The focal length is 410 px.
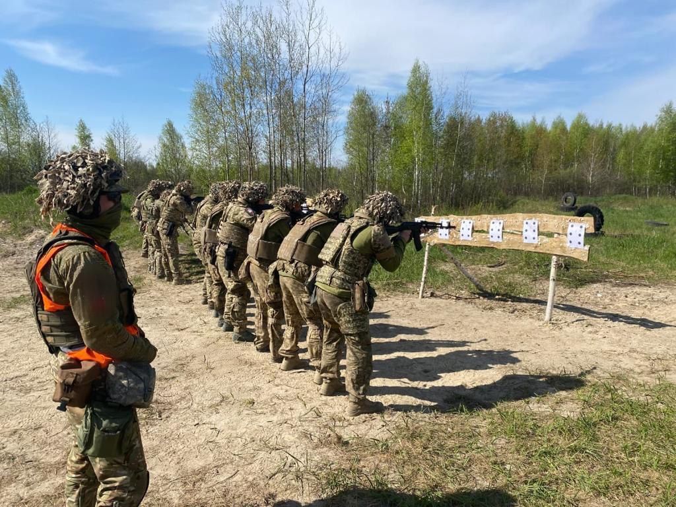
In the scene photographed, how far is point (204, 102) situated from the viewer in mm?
21391

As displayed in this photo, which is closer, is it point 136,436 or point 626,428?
point 136,436

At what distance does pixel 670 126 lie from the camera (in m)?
36.9

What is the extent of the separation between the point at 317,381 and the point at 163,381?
1.95 meters

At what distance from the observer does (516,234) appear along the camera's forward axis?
763 cm

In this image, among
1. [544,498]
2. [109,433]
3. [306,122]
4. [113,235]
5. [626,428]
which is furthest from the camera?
[306,122]

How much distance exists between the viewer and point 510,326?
23.3 feet

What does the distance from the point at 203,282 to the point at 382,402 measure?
6066 millimetres

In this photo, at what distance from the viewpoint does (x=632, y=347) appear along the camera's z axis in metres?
5.94

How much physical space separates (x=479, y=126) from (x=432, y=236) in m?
23.1

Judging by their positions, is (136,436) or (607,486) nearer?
(136,436)

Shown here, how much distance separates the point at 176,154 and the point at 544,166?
33.6 meters

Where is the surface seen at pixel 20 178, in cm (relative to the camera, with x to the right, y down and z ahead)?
(-2246, -529, 2902)

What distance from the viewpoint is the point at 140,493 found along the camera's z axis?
225 centimetres

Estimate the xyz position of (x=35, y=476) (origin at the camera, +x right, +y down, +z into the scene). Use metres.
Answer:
(-2.49, 1.84, 3.38)

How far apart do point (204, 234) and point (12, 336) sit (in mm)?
3403

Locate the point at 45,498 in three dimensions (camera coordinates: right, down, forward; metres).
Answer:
(-2.23, 1.87, 3.13)

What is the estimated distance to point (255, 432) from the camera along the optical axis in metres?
4.02

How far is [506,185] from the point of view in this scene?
1415 inches

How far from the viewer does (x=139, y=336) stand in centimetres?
230

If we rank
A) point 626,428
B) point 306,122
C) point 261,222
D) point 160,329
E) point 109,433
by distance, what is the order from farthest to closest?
point 306,122 > point 160,329 > point 261,222 > point 626,428 > point 109,433

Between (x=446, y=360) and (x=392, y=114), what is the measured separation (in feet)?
67.8

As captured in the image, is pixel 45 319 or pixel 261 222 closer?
pixel 45 319
